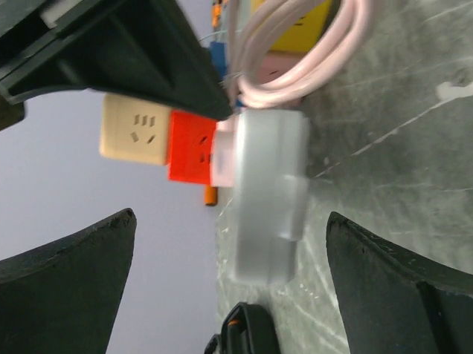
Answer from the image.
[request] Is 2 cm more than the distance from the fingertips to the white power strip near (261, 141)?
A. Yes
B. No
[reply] B
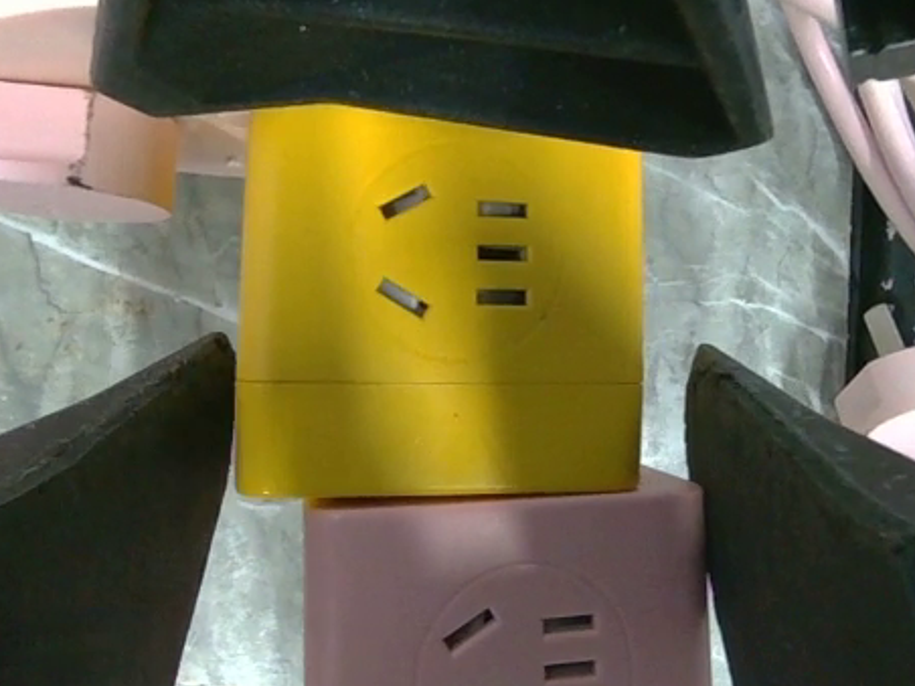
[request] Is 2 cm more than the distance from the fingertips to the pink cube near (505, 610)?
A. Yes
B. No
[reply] B
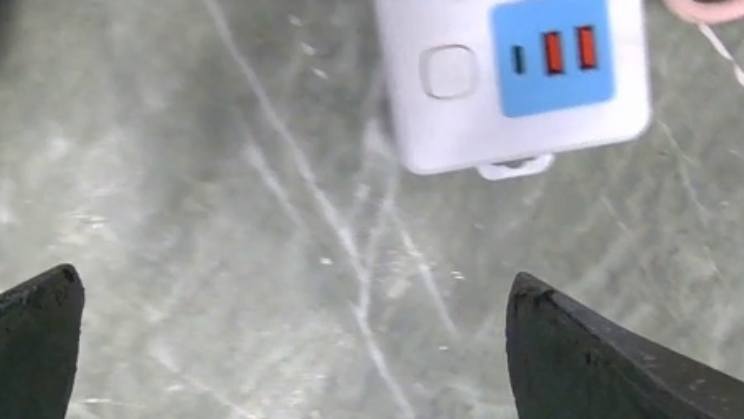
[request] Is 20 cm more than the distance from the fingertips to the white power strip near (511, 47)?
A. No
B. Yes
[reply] B
